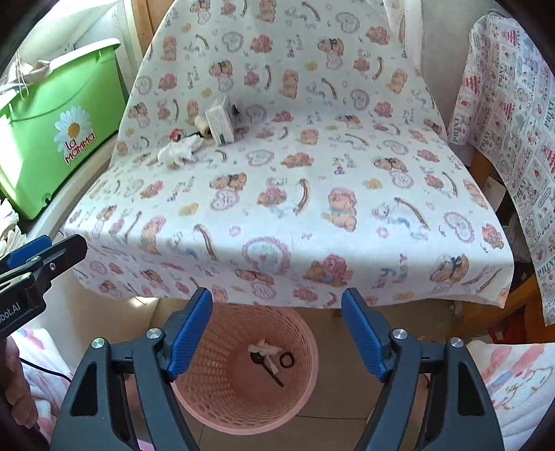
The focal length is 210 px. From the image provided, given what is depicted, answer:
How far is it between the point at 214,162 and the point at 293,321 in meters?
0.258

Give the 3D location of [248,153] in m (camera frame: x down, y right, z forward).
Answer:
(-0.091, -0.033, 0.230)

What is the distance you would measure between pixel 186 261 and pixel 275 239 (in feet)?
0.259

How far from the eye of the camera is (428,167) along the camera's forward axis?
186mm

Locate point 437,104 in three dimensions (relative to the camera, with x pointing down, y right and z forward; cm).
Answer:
(-29.2, 36.4, 31.2)

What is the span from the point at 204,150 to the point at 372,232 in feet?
0.738

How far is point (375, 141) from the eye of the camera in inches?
8.92

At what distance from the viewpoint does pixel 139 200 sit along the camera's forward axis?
0.203 meters

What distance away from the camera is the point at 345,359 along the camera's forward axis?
0.427 meters

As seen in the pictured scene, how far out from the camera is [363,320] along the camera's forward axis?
0.259ft

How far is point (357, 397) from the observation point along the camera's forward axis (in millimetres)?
360

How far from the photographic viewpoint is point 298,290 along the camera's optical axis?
18.9 centimetres

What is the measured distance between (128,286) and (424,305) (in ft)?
2.305

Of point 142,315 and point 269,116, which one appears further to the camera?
point 142,315

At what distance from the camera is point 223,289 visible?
0.750 feet

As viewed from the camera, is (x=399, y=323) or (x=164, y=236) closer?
(x=164, y=236)

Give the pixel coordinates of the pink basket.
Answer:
(305, 350)

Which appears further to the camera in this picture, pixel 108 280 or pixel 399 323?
pixel 399 323
